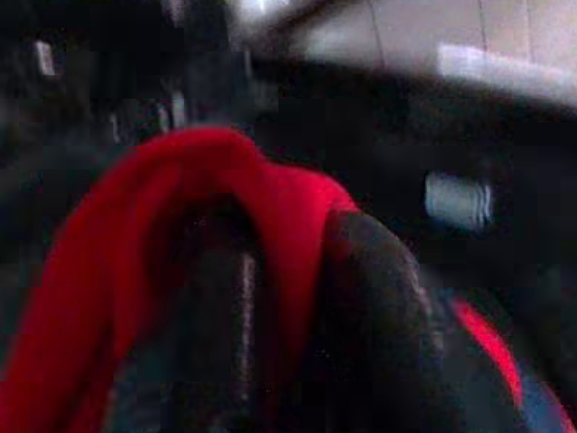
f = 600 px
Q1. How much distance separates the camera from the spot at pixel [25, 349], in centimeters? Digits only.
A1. 9.5

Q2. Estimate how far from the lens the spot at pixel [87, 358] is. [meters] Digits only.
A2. 0.091

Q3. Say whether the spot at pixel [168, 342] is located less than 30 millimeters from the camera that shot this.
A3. nope

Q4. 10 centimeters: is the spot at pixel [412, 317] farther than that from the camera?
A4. nope

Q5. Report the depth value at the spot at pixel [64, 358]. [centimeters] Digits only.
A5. 9.1

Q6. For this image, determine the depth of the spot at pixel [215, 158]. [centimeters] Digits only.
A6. 8.4

